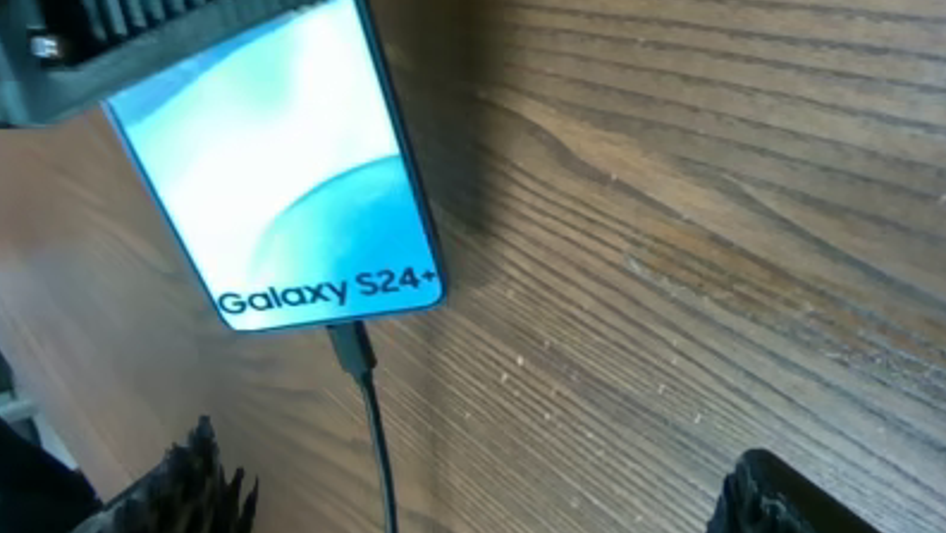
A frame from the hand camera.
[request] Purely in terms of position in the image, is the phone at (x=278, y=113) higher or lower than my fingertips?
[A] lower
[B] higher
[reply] [B] higher
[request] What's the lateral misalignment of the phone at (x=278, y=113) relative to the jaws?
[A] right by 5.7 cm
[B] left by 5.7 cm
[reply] [B] left by 5.7 cm
